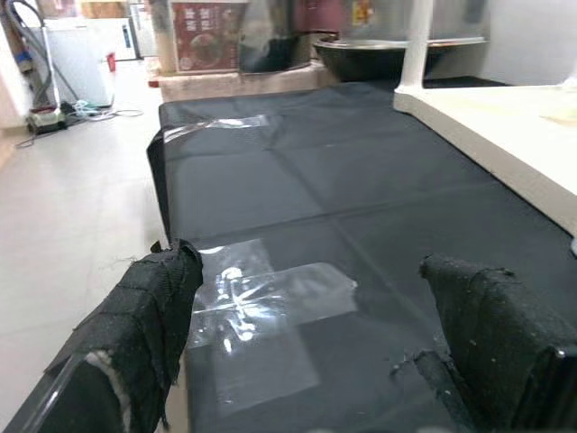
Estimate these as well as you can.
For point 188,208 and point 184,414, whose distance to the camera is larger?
point 188,208

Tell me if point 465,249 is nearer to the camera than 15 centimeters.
no

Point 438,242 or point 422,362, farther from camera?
point 438,242

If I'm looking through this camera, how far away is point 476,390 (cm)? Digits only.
7.7

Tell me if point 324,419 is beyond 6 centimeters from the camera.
yes

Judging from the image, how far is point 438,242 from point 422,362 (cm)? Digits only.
19.4

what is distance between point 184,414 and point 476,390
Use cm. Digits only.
13.3

